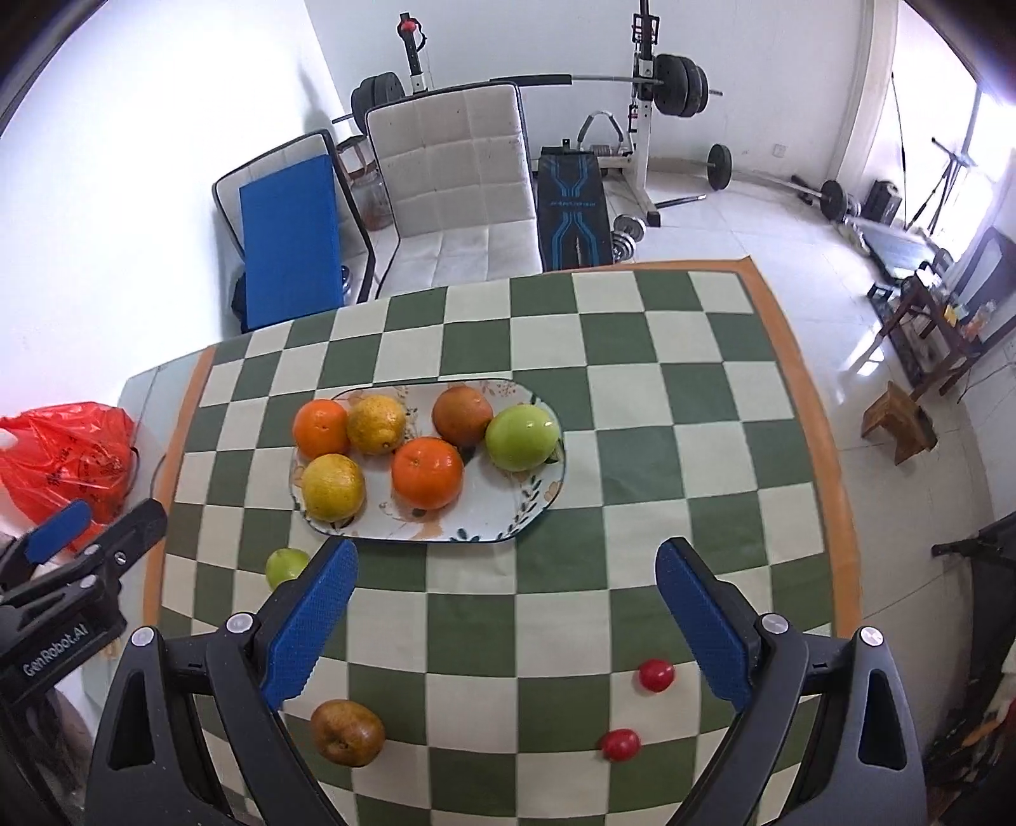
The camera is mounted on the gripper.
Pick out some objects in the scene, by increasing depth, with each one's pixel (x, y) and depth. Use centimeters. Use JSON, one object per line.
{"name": "brown round fruit", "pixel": [346, 732], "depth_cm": 22.3}
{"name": "small red fruit", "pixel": [622, 744], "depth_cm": 22.6}
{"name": "small red fruit", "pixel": [655, 675], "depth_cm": 25.0}
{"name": "green apple", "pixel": [284, 564], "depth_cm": 29.7}
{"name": "yellow lemon", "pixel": [333, 485], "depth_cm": 30.8}
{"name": "orange fruit", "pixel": [427, 472], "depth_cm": 31.1}
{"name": "green apple", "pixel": [520, 438], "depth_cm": 31.7}
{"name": "brown round fruit", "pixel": [461, 415], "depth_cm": 32.8}
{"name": "yellow lemon", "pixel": [376, 424], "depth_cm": 33.5}
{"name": "oval floral plate", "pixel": [493, 504], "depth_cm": 34.0}
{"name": "orange fruit", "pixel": [319, 427], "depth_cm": 34.1}
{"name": "blue board", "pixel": [290, 217], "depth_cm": 78.2}
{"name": "white chair", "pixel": [453, 162], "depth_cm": 82.8}
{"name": "white chair", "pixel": [367, 255], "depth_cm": 100.9}

